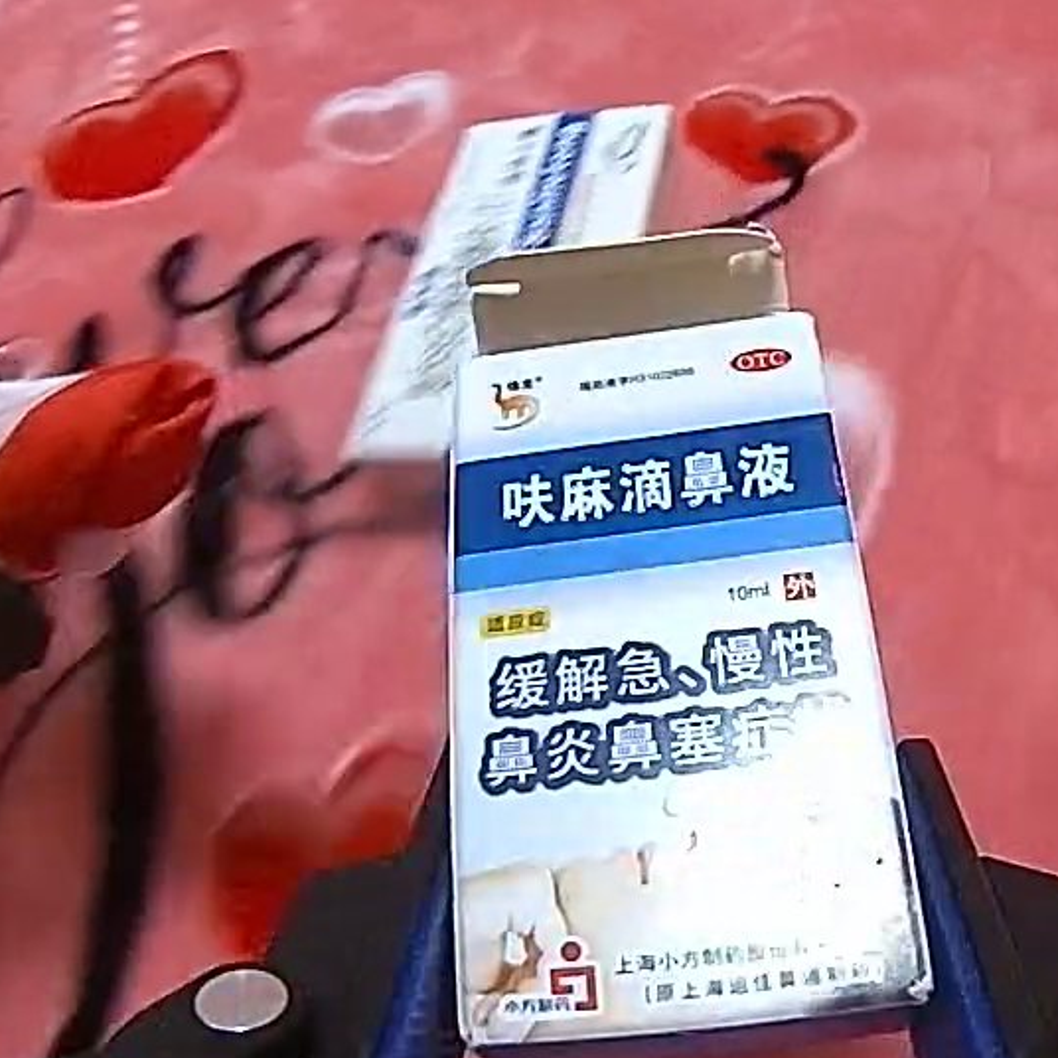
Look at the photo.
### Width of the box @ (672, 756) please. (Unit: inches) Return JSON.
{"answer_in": 1.4}

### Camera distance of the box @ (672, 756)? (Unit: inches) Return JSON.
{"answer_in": 3.8}

